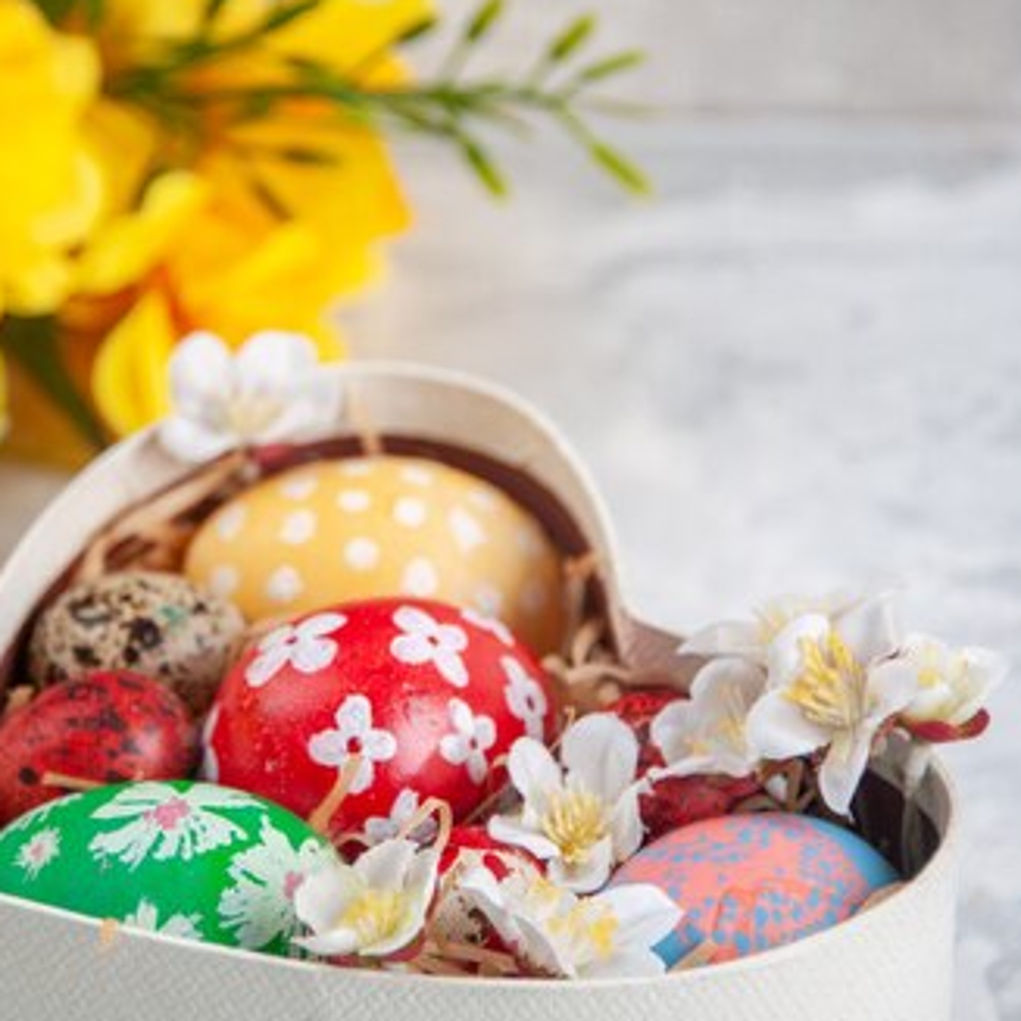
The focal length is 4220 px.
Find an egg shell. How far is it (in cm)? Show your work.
Location: (382, 544)
Endpoints: (198, 532), (557, 557)
Span in the image = sqrt((557 - 198)**2 + (557 - 532)**2) = 360 px
Actual span ~ 6.2 cm
Depth = focal length * actual span / span in the image = 4220 * 6.2 / 360 = 72.7 cm
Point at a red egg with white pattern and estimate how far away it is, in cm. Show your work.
Location: (376, 710)
Endpoints: (204, 732), (547, 688)
Span in the image = sqrt((547 - 204)**2 + (732 - 688)**2) = 346 px
Actual span ~ 5.4 cm
Depth = focal length * actual span / span in the image = 4220 * 5.4 / 346 = 65.9 cm
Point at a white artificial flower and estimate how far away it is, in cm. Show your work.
Location: (572, 922)
Endpoints: (460, 894), (660, 941)
Span in the image = sqrt((660 - 460)**2 + (941 - 894)**2) = 205 px
Actual span ~ 2.9 cm
Depth = focal length * actual span / span in the image = 4220 * 2.9 / 205 = 59.7 cm
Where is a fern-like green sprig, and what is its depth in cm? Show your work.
Location: (391, 107)
Endpoints: (123, 76), (635, 107)
Span in the image = sqrt((635 - 123)**2 + (107 - 76)**2) = 513 px
Actual span ~ 10.6 cm
Depth = focal length * actual span / span in the image = 4220 * 10.6 / 513 = 87.2 cm
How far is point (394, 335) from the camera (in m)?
0.932
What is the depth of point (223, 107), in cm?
87.9
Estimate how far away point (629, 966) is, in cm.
59.2
